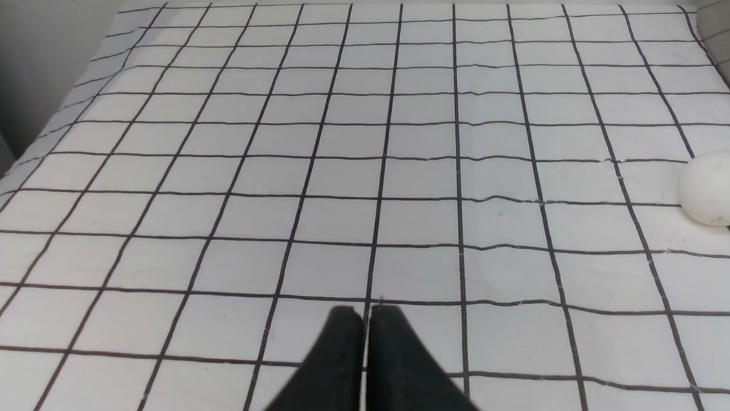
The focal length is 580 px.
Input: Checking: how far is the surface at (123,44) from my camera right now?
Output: 19.1 inches
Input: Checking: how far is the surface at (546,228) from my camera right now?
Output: 12.2 inches
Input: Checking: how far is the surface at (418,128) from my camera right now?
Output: 15.1 inches
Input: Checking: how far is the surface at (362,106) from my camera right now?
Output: 15.9 inches
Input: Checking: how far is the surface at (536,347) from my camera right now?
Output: 10.1 inches
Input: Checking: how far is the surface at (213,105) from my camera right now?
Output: 16.2 inches
